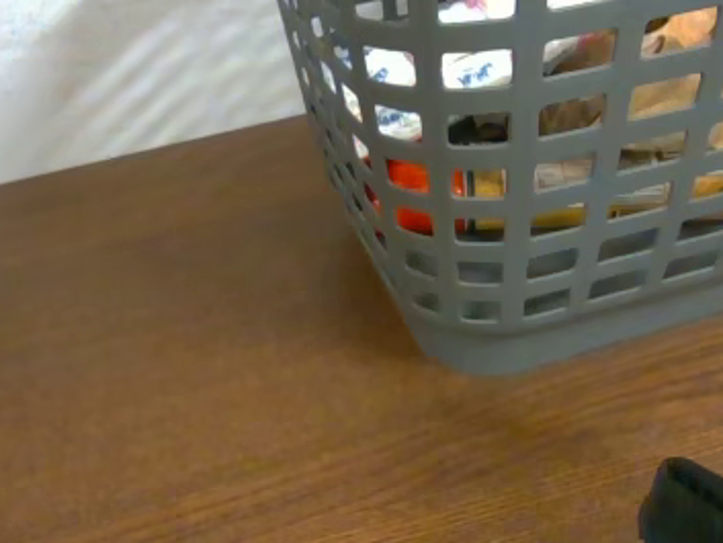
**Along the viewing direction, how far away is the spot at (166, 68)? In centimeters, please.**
56.6 cm

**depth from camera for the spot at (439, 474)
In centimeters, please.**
29.5 cm

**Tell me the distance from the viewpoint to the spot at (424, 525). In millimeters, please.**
275 mm

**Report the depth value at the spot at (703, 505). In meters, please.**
0.083 m

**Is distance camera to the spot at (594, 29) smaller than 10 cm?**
no

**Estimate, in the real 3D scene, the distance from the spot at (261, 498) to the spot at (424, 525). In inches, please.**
2.8 in

